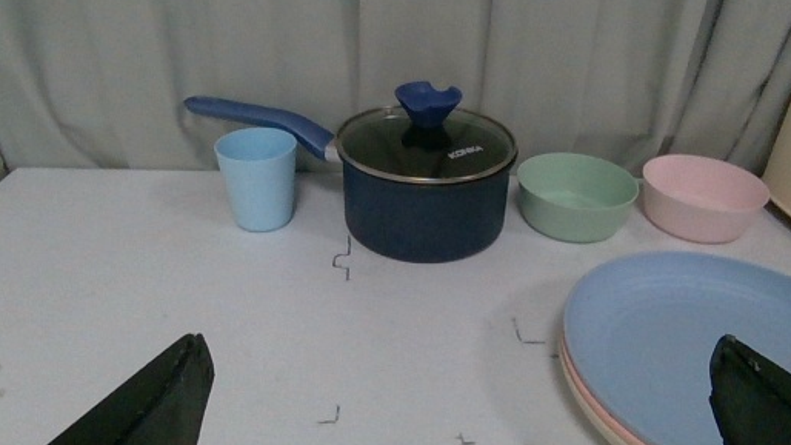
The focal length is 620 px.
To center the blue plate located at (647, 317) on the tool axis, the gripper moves 195 mm to the right and 249 mm down.
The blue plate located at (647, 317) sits 438 mm from the gripper's fingertips.
